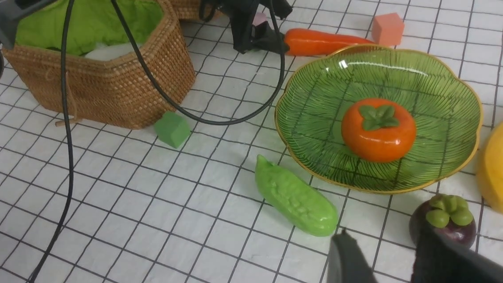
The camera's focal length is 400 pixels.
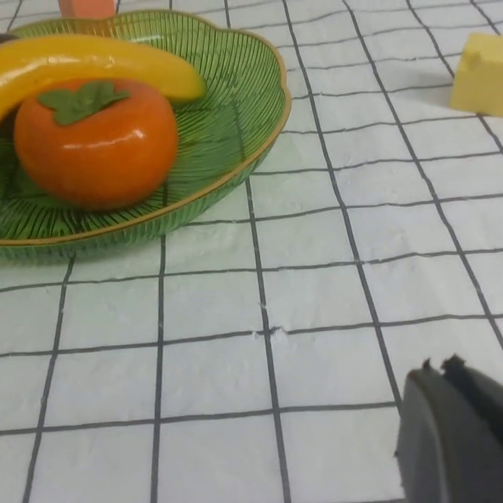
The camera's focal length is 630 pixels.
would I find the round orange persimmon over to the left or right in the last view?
left
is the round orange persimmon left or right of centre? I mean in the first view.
right
